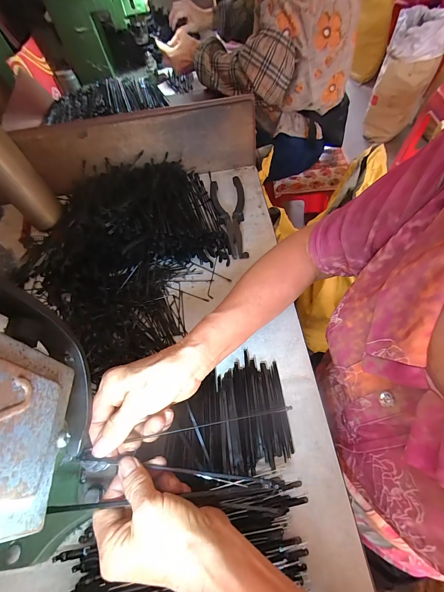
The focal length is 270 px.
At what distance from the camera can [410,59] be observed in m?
1.34

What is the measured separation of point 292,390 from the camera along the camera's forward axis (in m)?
0.30

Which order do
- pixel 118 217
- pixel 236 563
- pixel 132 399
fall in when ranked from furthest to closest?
pixel 118 217 > pixel 132 399 > pixel 236 563

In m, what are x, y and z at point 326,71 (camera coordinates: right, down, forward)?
(0.263, -0.555, 0.679)

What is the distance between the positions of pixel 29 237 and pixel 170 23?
34.97 inches

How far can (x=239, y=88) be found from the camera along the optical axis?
678mm

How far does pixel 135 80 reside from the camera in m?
0.78

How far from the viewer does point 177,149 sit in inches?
20.27

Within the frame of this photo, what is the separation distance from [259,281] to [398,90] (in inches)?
72.77

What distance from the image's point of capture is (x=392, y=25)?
1.83 metres

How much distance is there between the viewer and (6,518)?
0.428ft

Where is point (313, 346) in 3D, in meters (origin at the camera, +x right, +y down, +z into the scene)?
(0.372, 0.206, 1.047)

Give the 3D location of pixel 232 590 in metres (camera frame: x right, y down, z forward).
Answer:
(0.007, 0.177, 0.153)

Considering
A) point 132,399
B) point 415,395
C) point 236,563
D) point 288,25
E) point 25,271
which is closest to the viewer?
point 236,563

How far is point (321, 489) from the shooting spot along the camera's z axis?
247mm

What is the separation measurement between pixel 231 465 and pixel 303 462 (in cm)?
7.3

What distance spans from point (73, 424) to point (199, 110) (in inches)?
19.31

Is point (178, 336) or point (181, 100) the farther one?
point (181, 100)

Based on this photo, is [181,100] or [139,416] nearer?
[139,416]

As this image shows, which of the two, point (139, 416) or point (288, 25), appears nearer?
point (139, 416)

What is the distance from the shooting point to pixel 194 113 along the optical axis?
473mm

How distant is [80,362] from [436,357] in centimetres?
27.3

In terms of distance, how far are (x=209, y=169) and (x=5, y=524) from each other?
55.6 centimetres
